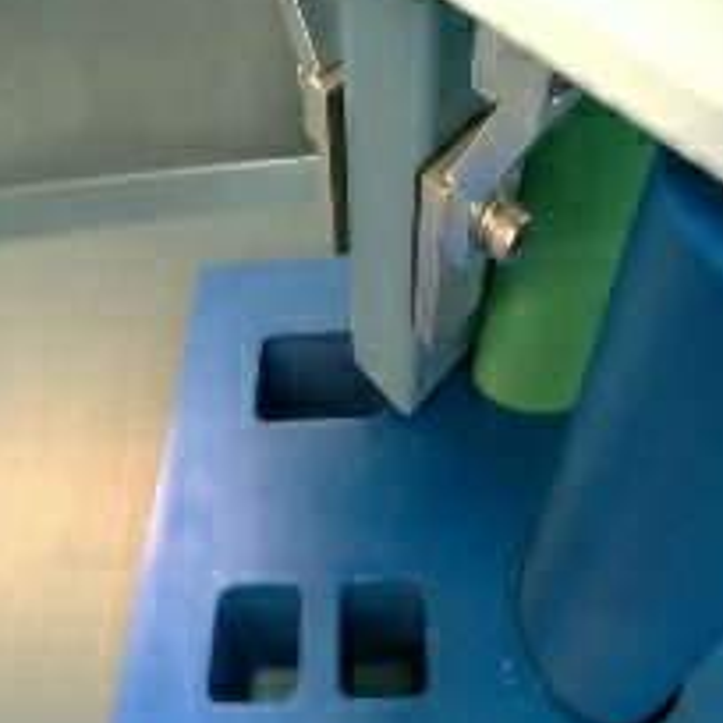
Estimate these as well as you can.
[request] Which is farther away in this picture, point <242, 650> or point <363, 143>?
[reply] Point <242, 650> is further.
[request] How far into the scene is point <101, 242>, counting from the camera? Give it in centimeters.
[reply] That's 30.4 cm.
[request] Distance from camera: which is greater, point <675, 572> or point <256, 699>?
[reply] Point <256, 699> is further.
